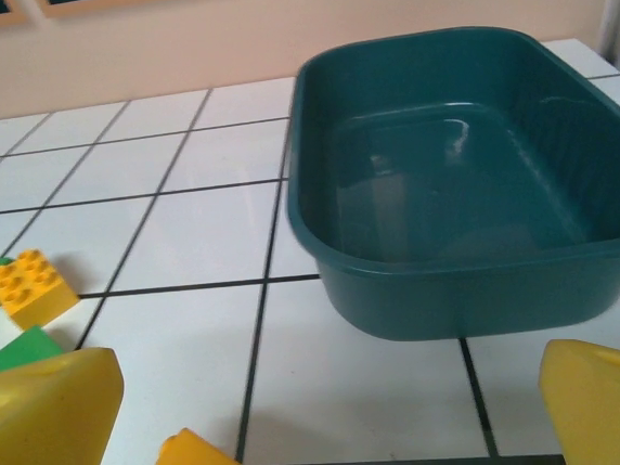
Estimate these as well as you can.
Which word, left or right, makes 'the yellow brick near (28, 286) is not to the ___ of the gripper' false from the camera's view?
A. right
B. left
B. left

To push the green brick near (33, 346) toward the small yellow-orange plastic brick near (182, 449), should I put my hand on the left or right side of the green brick near (33, 346), as seen from the camera?
A. right
B. left
B. left

Which side of the small yellow-orange plastic brick near (182, 449) needs a block so the green brick near (33, 346) can't slide sideways into it, right or left, from the camera's view?
A. right
B. left
B. left

Discarding the one that sits lower in the picture, which of the green brick near (33, 346) or the small yellow-orange plastic brick near (182, 449) is kept?
A. the small yellow-orange plastic brick
B. the green brick
B. the green brick

Which half of the photo, left or right, would you crop off to keep the part of the dark teal plastic tub near (476, 194)?
A. left
B. right
A. left

Moving the yellow brick near (28, 286) and the small yellow-orange plastic brick near (182, 449) only sideways so that one eclipses the other as seen from the camera, which does the eclipsing, the small yellow-orange plastic brick near (182, 449) or the yellow brick near (28, 286)?
A. the small yellow-orange plastic brick
B. the yellow brick
A. the small yellow-orange plastic brick

